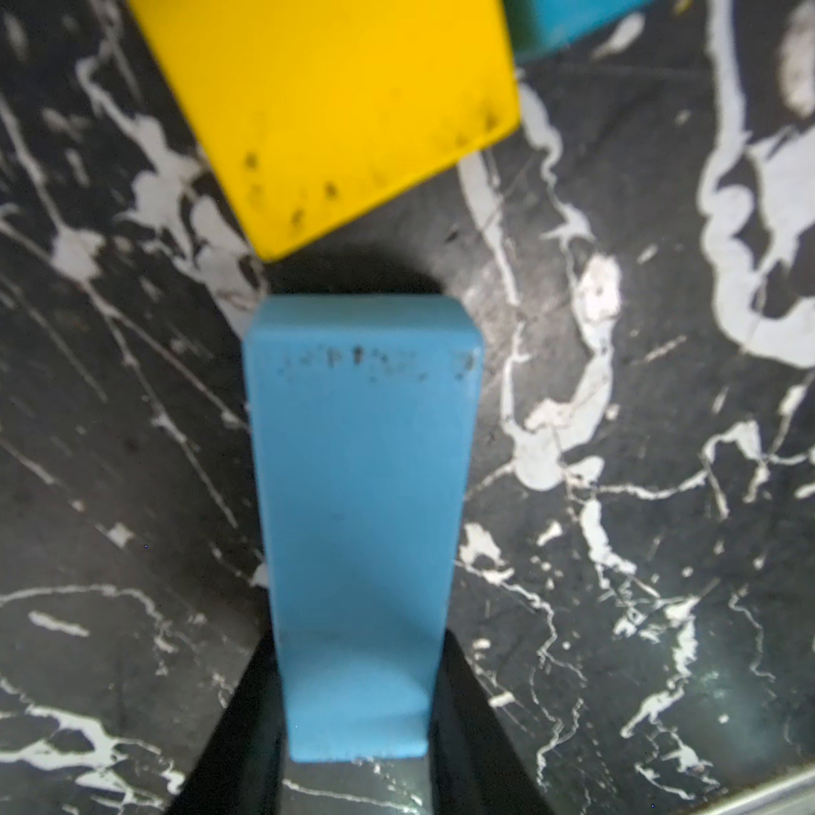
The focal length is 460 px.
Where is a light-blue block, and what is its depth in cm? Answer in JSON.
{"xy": [362, 366], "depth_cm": 5.4}
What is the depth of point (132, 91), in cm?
5.2
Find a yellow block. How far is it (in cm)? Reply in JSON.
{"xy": [335, 97], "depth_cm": 4.2}
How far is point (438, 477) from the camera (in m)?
0.06
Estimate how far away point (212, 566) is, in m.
0.09
